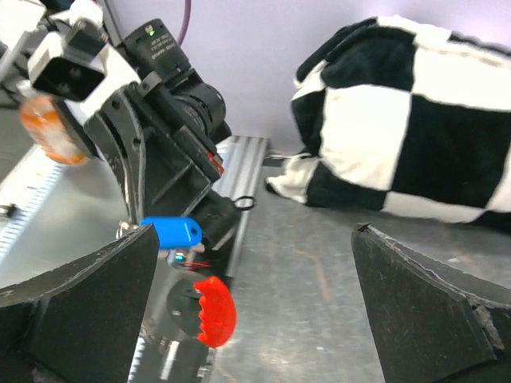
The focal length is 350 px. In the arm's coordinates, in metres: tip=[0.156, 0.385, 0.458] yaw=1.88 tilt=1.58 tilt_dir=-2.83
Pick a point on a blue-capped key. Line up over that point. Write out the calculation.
Blue-capped key: pixel (178, 229)
Where the gripper would land: below the image
Error right in the image ≈ -0.052 m
Error up in the image ≈ 0.046 m
Image right, in the arm's axes = (cos(yaw), sin(yaw)) = (cos(1.88), sin(1.88)) = (-0.304, 0.953)
Image up, in the arm's axes = (-sin(yaw), cos(yaw)) = (-0.953, -0.304)
Move = error right × image right + error up × image up = -0.052 × (-0.304, 0.953) + 0.046 × (-0.953, -0.304) = (-0.028, -0.064) m
New position = tip + move = (0.156, 0.385) + (-0.028, -0.064) = (0.128, 0.321) m
Distance to move = √((-0.028)² + (-0.064)²) = 0.070 m
Lined up before moving (within 0.02 m)? 0.070 ≥ 0.02, so no
